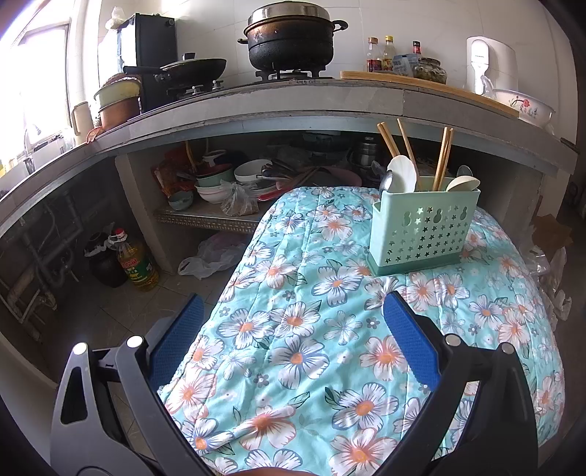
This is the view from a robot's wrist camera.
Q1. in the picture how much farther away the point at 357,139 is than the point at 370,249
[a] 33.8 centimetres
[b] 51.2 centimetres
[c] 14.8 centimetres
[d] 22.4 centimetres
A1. b

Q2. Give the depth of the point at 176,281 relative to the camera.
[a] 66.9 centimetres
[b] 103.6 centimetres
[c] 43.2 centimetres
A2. b

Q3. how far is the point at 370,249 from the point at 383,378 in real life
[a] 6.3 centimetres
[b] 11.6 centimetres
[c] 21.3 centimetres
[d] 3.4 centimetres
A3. c

